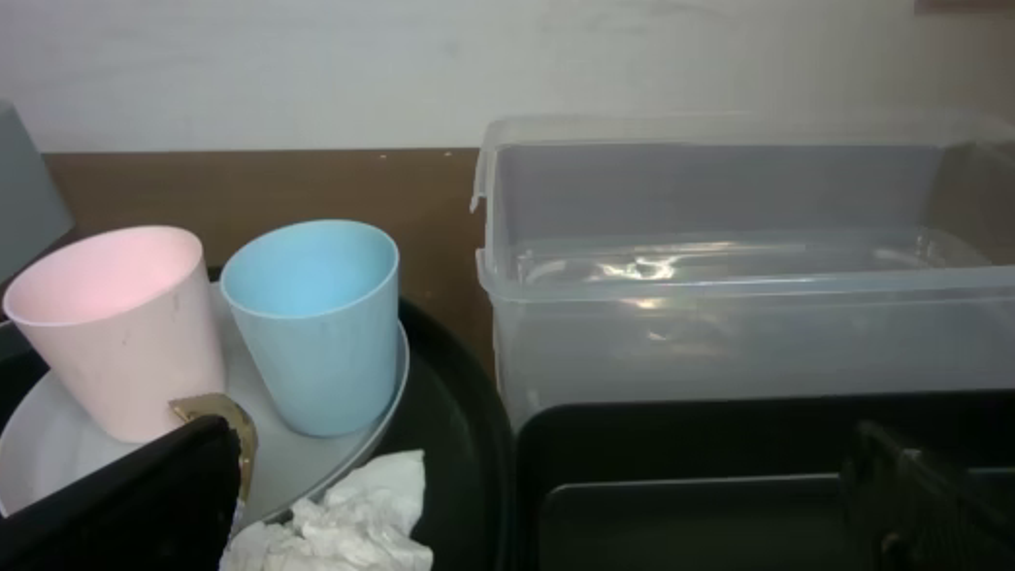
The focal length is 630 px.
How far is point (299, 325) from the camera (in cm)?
25.3
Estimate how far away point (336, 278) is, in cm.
32.2
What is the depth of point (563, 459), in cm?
27.9
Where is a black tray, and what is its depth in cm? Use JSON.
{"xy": [664, 484], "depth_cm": 28.6}
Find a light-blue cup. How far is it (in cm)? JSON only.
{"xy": [311, 278], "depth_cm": 31.9}
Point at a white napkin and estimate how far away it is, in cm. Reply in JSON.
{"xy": [344, 535], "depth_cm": 23.0}
